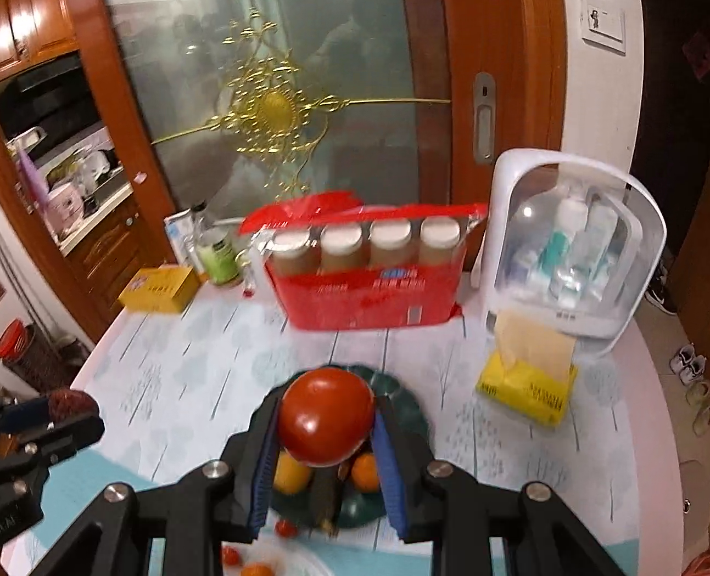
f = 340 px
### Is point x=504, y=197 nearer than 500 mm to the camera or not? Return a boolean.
True

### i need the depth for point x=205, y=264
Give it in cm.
Roughly 63.5 cm.

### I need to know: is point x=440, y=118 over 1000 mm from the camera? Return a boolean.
False

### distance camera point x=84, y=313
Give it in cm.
Roughly 111.2 cm.

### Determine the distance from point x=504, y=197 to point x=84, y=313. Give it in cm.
155.9 cm

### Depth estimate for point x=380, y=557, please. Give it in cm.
Somewhere near 29.4 cm.

